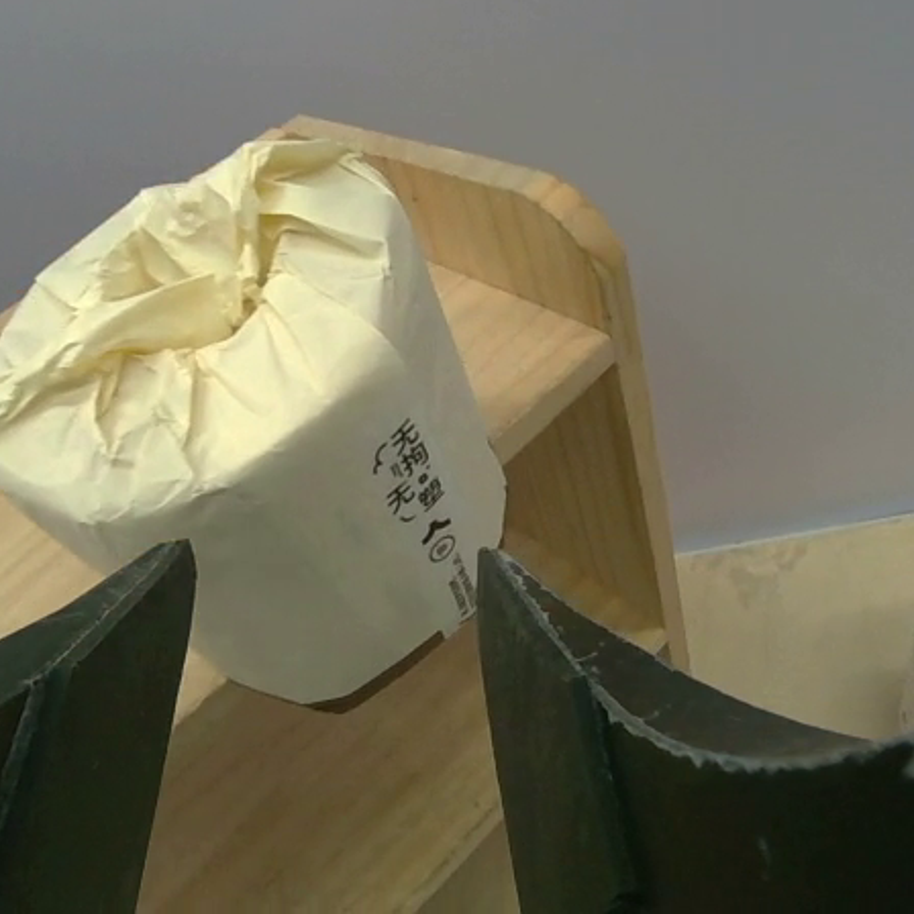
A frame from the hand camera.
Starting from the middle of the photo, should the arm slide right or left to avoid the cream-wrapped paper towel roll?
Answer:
right
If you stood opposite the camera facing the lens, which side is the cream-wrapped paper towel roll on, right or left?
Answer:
right
